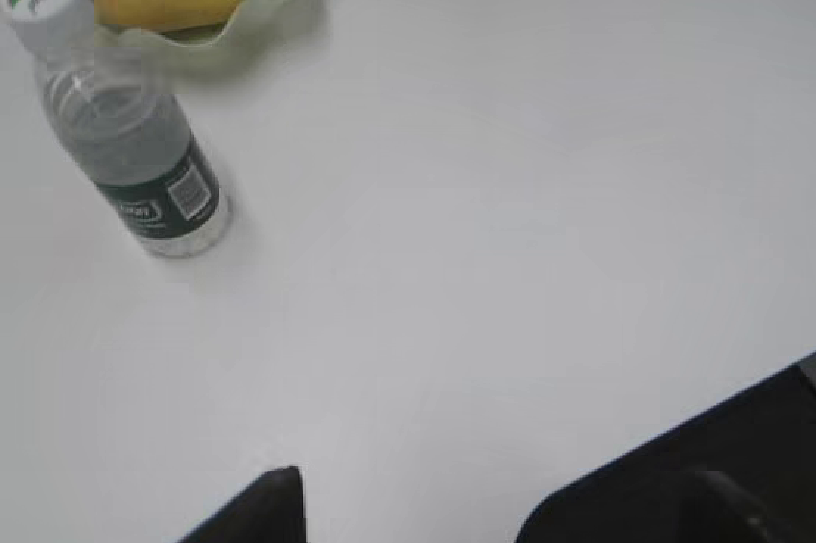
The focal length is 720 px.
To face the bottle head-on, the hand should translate 17 centimetres left and 4 centimetres up.
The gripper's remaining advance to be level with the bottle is 25 centimetres.
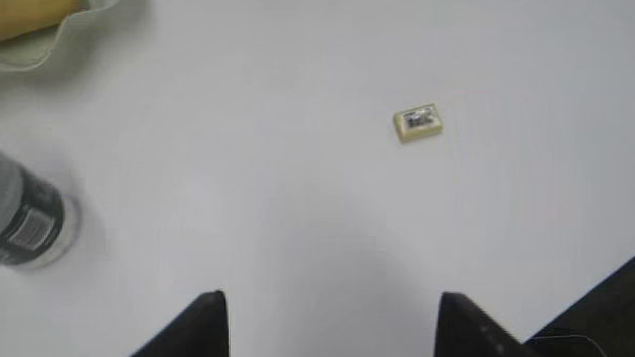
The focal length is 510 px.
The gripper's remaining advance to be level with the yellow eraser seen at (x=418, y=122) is 27 centimetres.
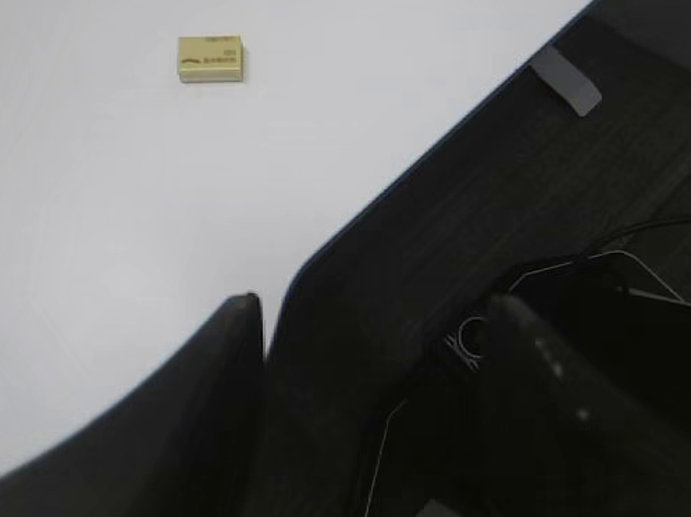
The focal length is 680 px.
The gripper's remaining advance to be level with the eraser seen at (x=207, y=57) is 24 centimetres.
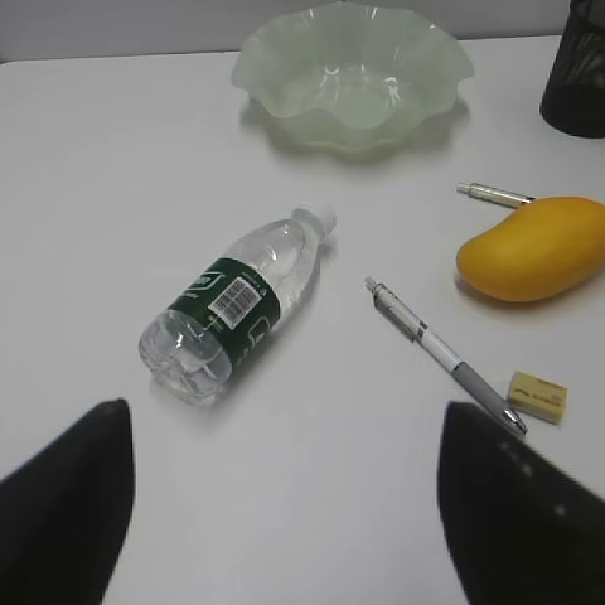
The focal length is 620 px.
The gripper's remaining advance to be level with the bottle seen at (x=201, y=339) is 23 centimetres.
